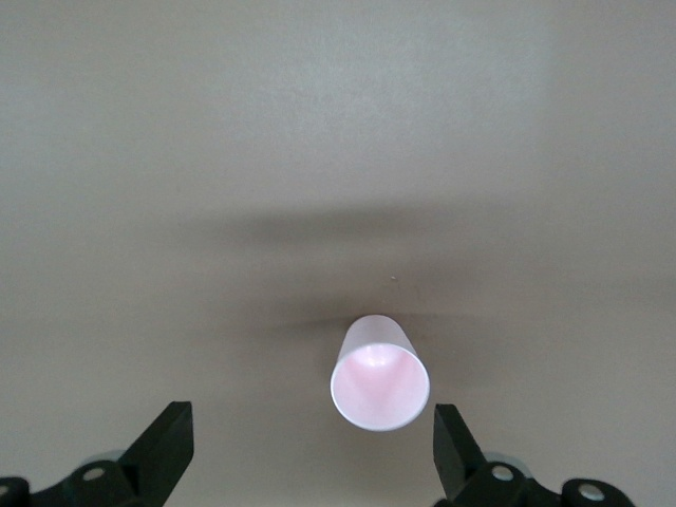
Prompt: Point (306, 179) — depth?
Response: 0.354 m, roughly.

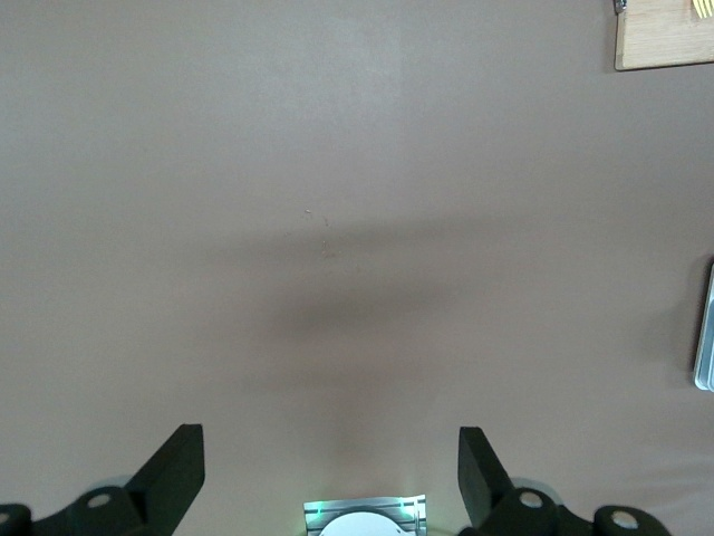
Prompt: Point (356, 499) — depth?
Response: 0.682 m, roughly.

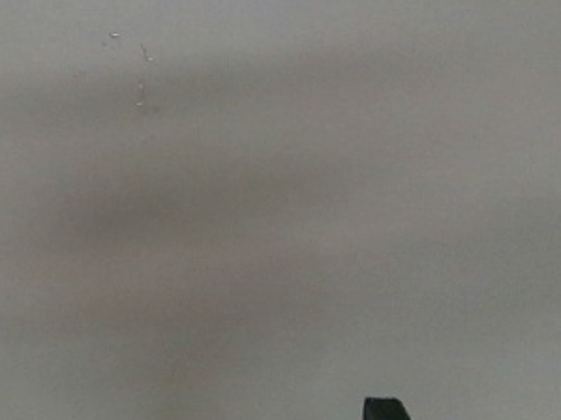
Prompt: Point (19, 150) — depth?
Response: 0.552 m, roughly.

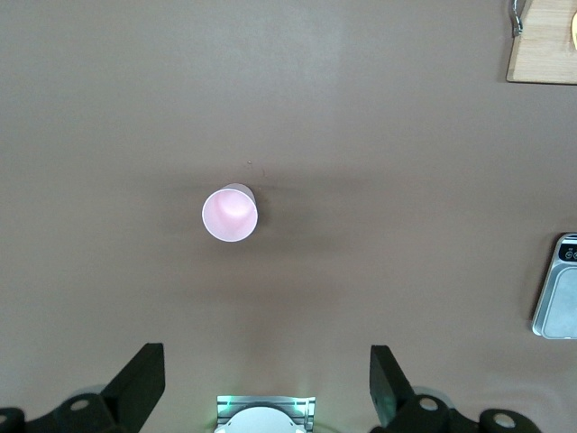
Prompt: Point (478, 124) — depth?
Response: 0.534 m, roughly.

